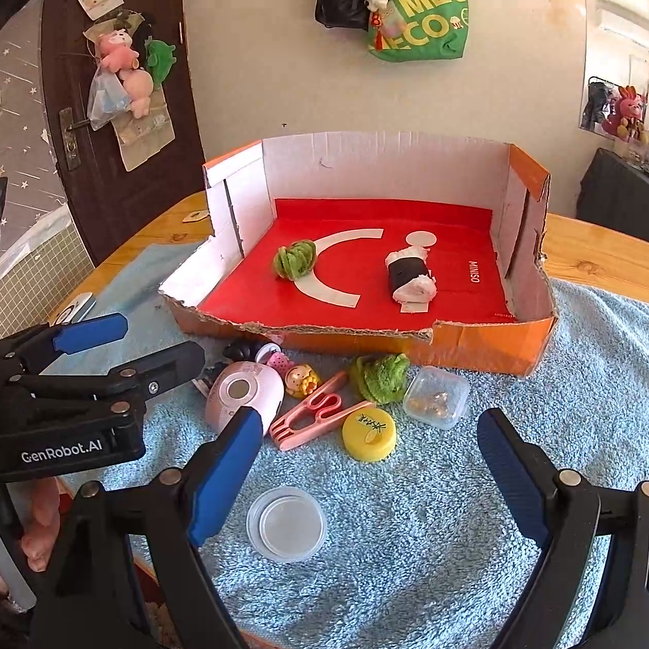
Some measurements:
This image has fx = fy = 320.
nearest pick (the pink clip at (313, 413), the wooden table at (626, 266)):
pink clip
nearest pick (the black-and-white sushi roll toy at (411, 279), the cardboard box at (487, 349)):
cardboard box
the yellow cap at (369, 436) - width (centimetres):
3
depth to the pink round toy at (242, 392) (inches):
7
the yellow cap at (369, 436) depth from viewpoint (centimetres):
16
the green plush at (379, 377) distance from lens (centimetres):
18
